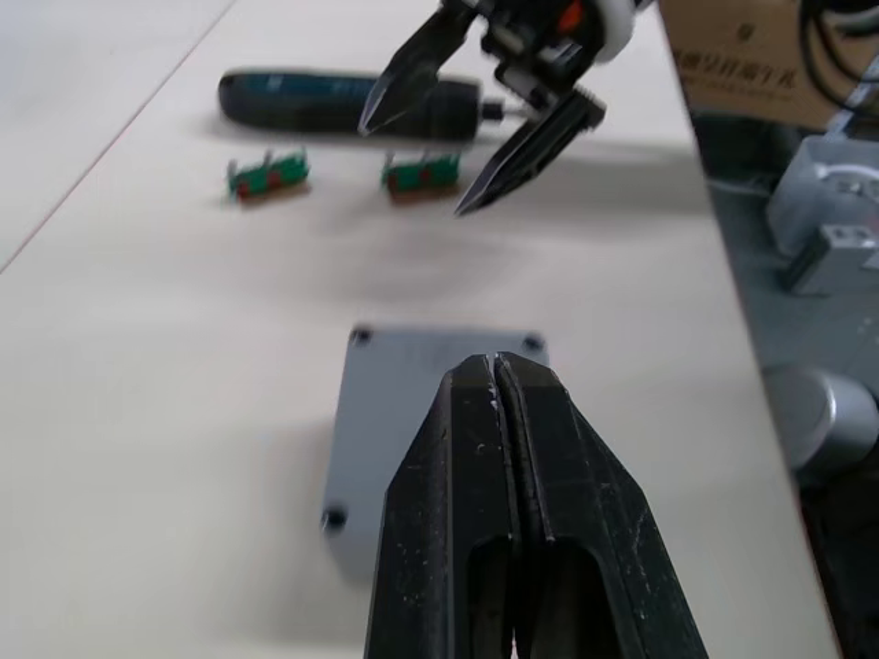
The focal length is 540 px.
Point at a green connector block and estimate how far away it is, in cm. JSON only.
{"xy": [284, 172], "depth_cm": 32.1}
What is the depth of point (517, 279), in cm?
28.8
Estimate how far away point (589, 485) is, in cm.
6.2
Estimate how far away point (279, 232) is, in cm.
30.7
